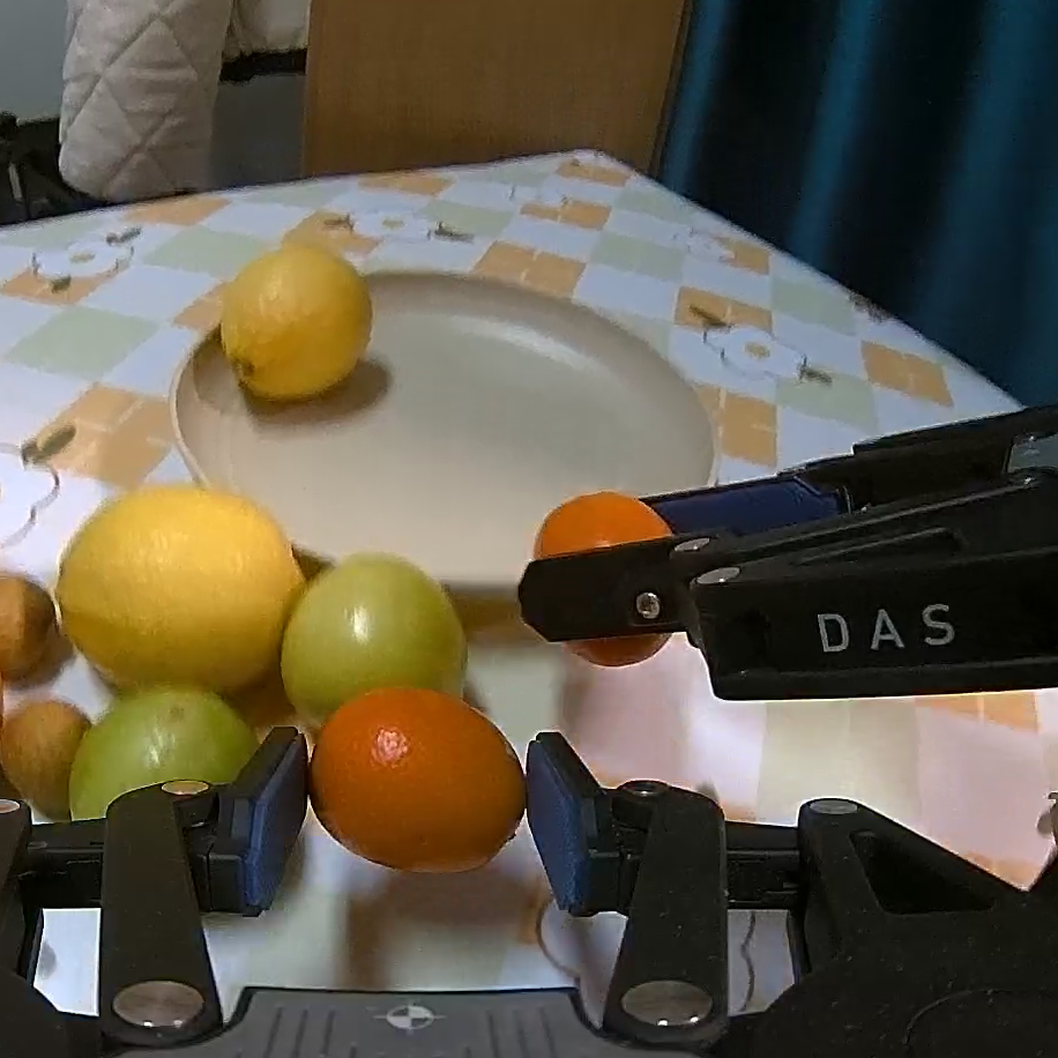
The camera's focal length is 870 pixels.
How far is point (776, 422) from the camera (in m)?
0.361
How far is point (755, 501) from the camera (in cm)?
19.5
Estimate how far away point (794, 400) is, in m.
0.378
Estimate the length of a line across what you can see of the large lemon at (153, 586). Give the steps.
Actual size ~ 6.1 cm
Endpoints: (58, 582), (297, 594)
Size in the image = sqrt((297 - 58)**2 + (594 - 582)**2) = 239 px
